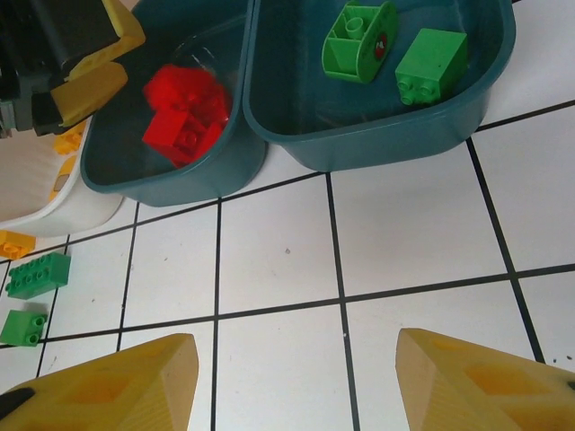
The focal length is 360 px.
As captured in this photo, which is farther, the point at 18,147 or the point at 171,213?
the point at 18,147

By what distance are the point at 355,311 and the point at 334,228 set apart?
0.06m

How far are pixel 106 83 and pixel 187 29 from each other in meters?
0.17

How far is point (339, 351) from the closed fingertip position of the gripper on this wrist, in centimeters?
14.2

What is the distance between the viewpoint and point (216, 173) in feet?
0.87

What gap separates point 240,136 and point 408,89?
12.1 cm

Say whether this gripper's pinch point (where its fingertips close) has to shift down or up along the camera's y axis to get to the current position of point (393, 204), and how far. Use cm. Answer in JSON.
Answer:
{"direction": "up", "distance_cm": 4.5}

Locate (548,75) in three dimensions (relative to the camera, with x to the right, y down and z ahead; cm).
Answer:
(17.1, -9.4, 23.0)

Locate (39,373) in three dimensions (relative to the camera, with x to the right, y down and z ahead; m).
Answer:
(-0.231, 0.144, 0.328)

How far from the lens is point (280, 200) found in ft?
0.93

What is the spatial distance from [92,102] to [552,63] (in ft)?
1.07

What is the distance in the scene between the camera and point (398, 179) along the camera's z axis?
24.8 centimetres

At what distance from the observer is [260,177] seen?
30.2 centimetres

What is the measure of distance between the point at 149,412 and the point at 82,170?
29.0 centimetres

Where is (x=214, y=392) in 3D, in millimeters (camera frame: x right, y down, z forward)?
(-51, 122, 248)

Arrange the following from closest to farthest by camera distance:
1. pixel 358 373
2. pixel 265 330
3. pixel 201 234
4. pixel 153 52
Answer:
pixel 358 373 → pixel 265 330 → pixel 201 234 → pixel 153 52

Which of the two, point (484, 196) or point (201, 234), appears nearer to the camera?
point (484, 196)

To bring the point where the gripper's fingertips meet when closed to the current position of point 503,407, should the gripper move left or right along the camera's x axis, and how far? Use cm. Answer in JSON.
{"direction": "right", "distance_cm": 3.2}

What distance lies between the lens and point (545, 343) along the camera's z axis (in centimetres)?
18.1

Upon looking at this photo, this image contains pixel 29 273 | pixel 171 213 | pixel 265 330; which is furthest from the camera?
pixel 29 273

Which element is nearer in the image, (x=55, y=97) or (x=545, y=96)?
(x=545, y=96)

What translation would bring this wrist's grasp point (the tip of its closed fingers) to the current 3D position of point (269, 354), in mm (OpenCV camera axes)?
(-14, 58, 148)

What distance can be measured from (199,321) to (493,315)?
20.1 centimetres

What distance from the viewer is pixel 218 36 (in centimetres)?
39.6

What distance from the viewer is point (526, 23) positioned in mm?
251

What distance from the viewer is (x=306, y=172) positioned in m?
0.28

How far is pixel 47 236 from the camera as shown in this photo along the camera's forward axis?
383mm
